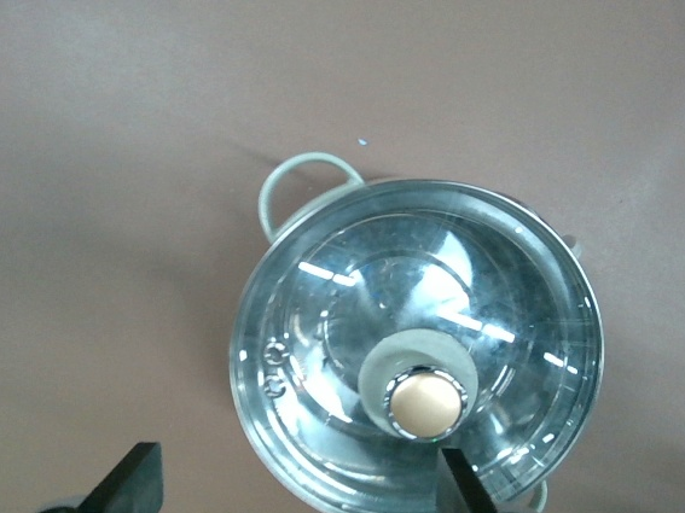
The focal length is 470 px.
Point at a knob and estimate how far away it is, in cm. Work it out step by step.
Pixel: (425, 404)
Endpoints: (389, 401), (461, 407)
Size in pixels = sqrt((461 - 389)^2 + (407 - 401)^2) = 72 px
Real size: about 3.8 cm
Distance from the camera = focal length * real size / size in pixels = 470 * 3.8 / 72 = 24.8 cm
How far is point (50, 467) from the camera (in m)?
0.473
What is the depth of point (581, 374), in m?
0.306
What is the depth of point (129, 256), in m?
0.432
